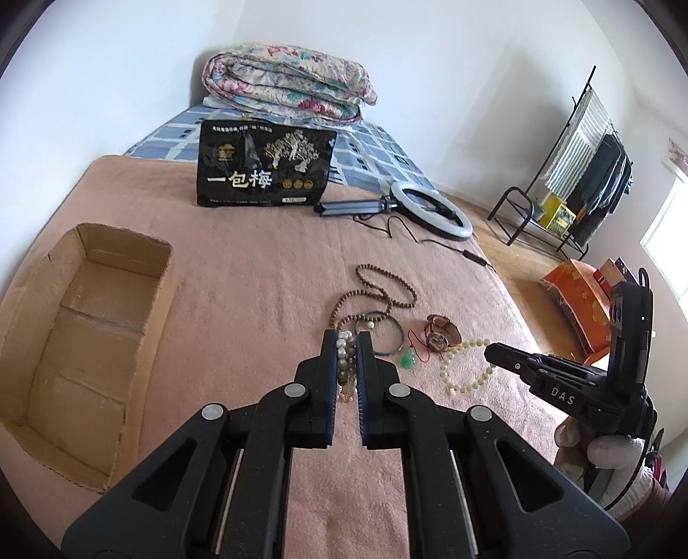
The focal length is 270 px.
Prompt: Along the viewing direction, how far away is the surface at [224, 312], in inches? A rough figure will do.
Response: approximately 11 in

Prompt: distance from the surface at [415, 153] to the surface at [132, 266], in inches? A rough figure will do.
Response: approximately 72 in

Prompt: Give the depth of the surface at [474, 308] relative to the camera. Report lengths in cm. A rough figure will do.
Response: approximately 45 cm

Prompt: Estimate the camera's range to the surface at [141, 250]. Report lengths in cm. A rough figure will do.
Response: approximately 24 cm

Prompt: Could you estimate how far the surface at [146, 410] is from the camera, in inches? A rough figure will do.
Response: approximately 7 in

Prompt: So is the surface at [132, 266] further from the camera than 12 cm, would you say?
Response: yes

